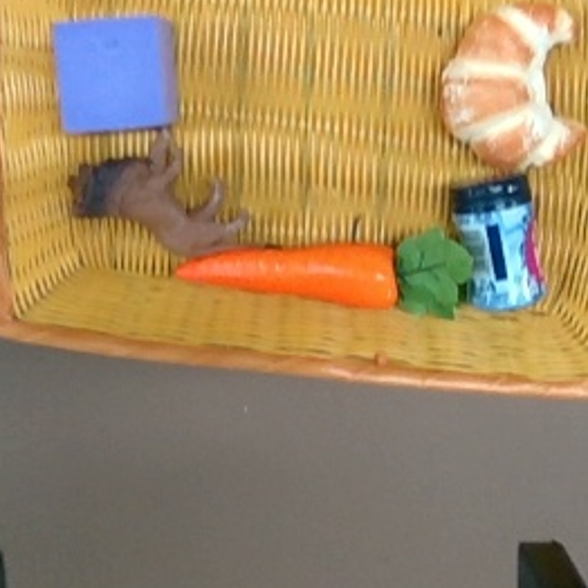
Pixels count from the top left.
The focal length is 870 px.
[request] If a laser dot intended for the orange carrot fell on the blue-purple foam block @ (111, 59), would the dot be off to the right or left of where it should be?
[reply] left
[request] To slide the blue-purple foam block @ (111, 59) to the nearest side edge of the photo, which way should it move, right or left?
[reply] left
